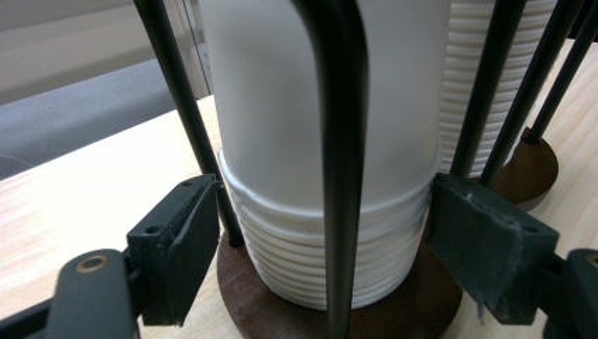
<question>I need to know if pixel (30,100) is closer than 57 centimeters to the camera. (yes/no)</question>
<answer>no</answer>
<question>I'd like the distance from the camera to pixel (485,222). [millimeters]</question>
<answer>About 70 millimeters.</answer>
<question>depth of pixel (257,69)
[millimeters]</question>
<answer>Approximately 65 millimeters.</answer>
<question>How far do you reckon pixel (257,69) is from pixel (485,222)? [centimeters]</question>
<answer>~6.2 centimeters</answer>
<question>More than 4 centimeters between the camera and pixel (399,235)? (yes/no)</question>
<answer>yes</answer>
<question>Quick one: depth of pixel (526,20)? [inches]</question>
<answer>Pixel (526,20) sits about 4.4 inches away.</answer>
